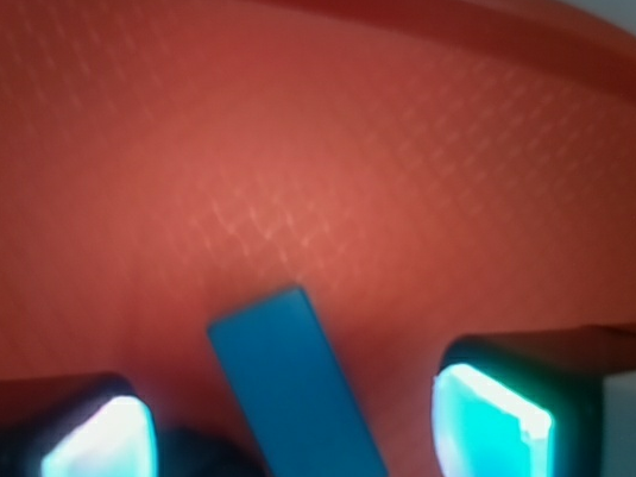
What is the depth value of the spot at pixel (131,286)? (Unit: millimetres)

117 millimeters

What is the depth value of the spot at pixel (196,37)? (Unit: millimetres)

125 millimeters

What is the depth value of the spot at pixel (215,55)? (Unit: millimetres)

126 millimeters

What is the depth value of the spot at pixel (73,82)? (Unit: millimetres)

119 millimeters

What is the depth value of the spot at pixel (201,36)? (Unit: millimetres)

126 millimeters

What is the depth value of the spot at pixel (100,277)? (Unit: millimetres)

116 millimeters

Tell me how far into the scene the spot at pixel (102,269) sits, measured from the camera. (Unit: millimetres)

117 millimeters

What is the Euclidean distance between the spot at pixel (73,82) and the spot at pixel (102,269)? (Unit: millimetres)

61 millimeters

